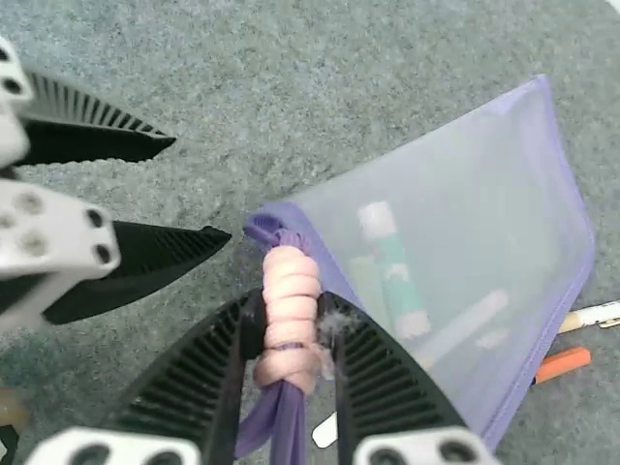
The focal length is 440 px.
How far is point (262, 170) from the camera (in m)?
0.287
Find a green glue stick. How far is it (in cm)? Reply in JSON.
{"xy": [403, 302], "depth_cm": 26.7}
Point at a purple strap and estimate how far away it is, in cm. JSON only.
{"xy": [276, 417], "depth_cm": 11.0}
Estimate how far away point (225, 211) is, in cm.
27.5
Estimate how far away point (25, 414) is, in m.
0.227
